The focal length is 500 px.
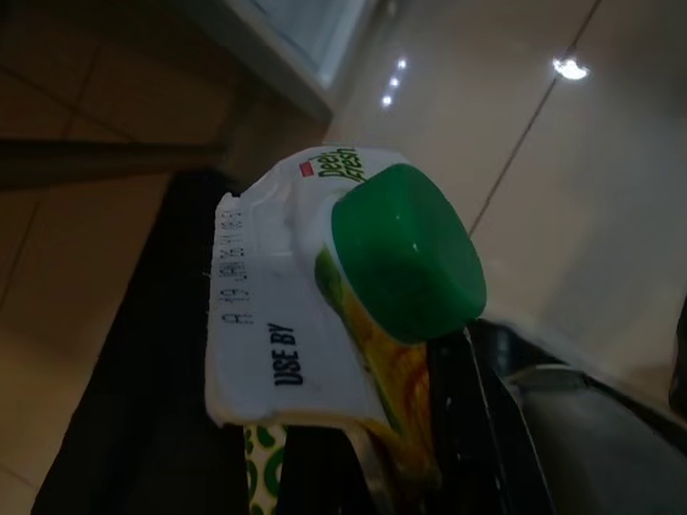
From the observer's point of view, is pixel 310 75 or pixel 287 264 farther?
pixel 310 75

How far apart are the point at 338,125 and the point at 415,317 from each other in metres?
0.627

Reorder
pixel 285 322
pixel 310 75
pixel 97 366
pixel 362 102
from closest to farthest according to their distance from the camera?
pixel 285 322
pixel 310 75
pixel 362 102
pixel 97 366

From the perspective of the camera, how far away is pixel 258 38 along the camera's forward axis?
0.353 m

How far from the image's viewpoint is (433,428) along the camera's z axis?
66 millimetres

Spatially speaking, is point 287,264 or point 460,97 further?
point 460,97

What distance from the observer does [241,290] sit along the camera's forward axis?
6.8 cm

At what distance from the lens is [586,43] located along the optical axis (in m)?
0.587

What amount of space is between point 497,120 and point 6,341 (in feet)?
2.858

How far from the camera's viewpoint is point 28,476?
884mm

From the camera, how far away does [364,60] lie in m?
0.644

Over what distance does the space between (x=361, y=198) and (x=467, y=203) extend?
596mm

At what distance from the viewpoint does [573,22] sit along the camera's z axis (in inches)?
23.05

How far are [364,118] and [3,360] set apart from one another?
0.743 m

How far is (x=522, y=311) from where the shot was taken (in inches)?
25.37

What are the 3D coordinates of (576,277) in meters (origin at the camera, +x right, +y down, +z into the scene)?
(0.301, 0.026, 0.625)

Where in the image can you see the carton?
(337, 298)

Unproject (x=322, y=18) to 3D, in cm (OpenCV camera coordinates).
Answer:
(-2.2, -25.6, 53.0)
